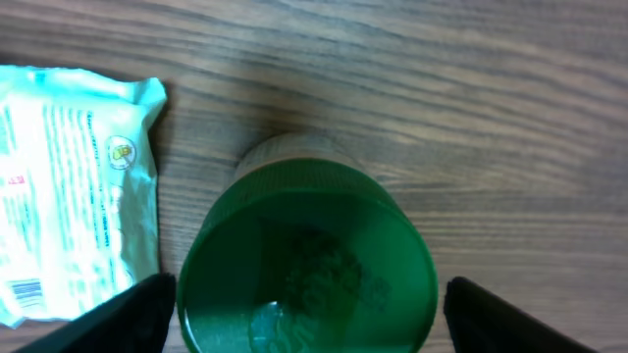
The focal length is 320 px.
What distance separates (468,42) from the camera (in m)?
0.145

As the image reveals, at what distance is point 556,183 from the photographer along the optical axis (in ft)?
0.548

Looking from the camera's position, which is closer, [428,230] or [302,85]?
[302,85]

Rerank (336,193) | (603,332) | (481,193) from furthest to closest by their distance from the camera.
(603,332), (481,193), (336,193)

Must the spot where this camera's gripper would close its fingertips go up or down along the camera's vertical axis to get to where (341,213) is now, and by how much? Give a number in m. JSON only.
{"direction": "up", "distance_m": 0.026}

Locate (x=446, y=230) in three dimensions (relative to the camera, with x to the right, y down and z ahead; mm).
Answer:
(73, 30, 170)

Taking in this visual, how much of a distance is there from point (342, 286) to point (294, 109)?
9.2 centimetres

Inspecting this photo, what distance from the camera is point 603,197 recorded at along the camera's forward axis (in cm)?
17.1

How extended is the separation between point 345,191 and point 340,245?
1.3 cm

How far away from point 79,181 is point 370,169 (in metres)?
0.124

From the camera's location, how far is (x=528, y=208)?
170 mm

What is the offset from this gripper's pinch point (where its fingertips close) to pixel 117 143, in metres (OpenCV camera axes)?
(-0.073, -0.047, 0.024)

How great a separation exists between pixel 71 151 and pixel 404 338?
0.131m

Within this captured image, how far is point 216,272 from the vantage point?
0.075 meters

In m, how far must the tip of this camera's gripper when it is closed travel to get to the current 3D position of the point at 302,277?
0.020

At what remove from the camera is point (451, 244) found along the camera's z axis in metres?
0.172

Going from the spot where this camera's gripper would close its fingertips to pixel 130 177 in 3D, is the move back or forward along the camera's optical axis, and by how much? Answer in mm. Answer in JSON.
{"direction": "forward", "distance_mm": 31}

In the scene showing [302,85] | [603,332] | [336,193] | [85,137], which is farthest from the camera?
[603,332]

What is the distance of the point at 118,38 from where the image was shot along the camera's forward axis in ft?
0.441

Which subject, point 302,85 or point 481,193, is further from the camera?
point 481,193

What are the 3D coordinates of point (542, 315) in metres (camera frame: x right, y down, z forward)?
(0.139, 0.084, 0.189)

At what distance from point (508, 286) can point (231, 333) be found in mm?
171

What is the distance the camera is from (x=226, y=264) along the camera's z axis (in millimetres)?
75

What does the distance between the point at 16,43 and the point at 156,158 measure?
7.1 cm

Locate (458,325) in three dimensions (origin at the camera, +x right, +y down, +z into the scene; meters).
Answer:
(0.040, 0.041, 0.086)

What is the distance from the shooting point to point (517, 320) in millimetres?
66
